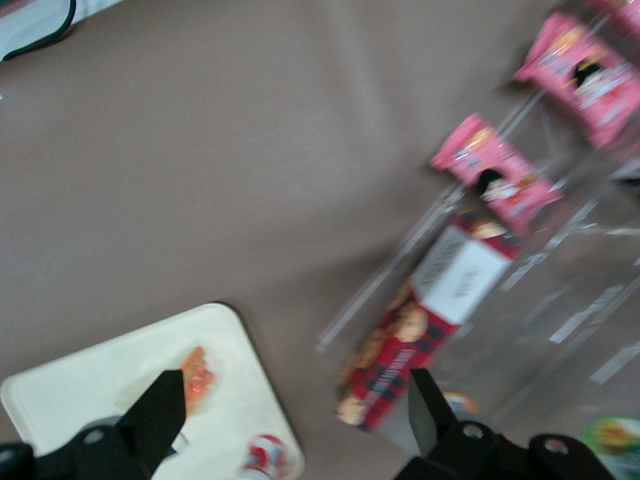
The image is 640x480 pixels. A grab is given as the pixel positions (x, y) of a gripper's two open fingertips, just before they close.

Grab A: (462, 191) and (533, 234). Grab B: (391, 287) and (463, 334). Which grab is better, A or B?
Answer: B

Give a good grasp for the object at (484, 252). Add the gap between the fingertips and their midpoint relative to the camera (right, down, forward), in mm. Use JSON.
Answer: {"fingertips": [[385, 302], [451, 343]], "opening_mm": 79, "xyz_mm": [95, 83, 388]}

